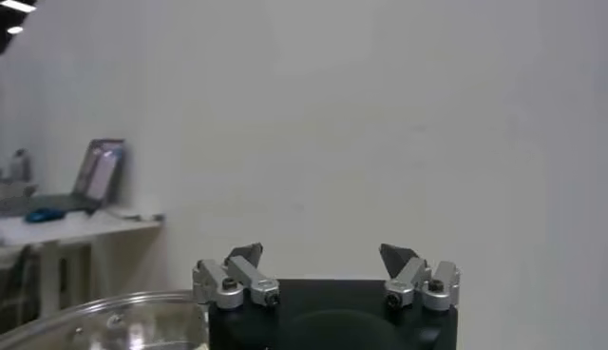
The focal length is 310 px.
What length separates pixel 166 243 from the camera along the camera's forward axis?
3.108ft

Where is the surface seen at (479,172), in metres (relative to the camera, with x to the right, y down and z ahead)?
(0.220, -0.005, 0.396)

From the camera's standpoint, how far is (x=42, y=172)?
1750 mm

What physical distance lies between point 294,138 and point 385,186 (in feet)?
0.700

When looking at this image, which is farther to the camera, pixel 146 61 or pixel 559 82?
pixel 146 61

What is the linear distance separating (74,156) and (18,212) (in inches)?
24.11

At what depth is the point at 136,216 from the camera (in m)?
0.932

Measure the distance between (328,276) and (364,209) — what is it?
14.4 centimetres

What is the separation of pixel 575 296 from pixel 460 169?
180 mm

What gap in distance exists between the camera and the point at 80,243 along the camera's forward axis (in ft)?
4.505

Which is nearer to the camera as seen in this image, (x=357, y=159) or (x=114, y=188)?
(x=357, y=159)

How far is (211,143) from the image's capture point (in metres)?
0.793

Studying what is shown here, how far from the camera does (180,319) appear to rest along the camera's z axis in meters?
0.404

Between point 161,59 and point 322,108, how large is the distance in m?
0.671

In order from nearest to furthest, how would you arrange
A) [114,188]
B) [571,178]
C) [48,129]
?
[571,178] < [114,188] < [48,129]

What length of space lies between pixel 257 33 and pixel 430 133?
0.450 metres

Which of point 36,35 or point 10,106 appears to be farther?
point 10,106

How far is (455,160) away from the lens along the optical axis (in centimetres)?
41.5

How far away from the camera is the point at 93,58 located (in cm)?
128.8

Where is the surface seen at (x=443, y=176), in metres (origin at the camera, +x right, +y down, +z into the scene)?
(0.186, 0.000, 0.425)

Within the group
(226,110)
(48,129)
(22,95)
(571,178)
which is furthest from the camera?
(22,95)

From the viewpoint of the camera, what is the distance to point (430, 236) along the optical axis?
435 mm

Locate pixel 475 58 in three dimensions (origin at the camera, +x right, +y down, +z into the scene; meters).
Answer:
(0.218, -0.153, 0.401)
